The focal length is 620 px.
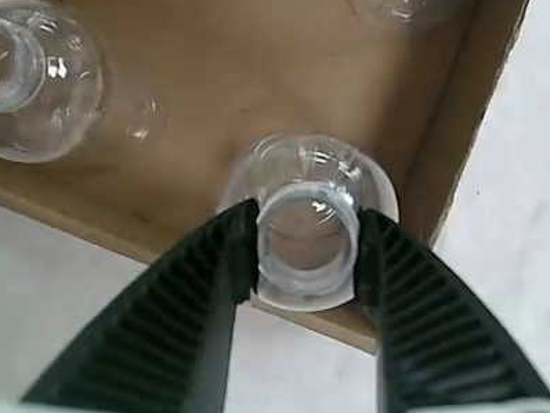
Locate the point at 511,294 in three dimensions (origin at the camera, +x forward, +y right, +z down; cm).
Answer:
(25.1, 9.7, 3.6)

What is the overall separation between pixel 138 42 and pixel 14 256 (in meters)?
0.095

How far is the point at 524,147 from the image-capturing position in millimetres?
251

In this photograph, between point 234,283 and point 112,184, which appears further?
point 112,184

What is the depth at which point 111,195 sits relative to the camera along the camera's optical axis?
24.7 cm

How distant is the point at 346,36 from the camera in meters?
0.248

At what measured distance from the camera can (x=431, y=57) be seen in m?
0.248

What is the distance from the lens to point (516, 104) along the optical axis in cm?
25.1

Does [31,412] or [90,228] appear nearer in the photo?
[31,412]

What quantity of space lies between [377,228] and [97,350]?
0.063m

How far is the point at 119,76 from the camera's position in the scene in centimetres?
24.7

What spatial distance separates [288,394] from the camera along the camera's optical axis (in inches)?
9.85

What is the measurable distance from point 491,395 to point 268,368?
0.172 metres

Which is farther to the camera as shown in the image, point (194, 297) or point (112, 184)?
point (112, 184)

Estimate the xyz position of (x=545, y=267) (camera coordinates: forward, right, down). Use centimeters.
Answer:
(25.1, 11.1, 2.5)

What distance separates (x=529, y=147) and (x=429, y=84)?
0.050m

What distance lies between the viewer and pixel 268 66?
24.8 centimetres
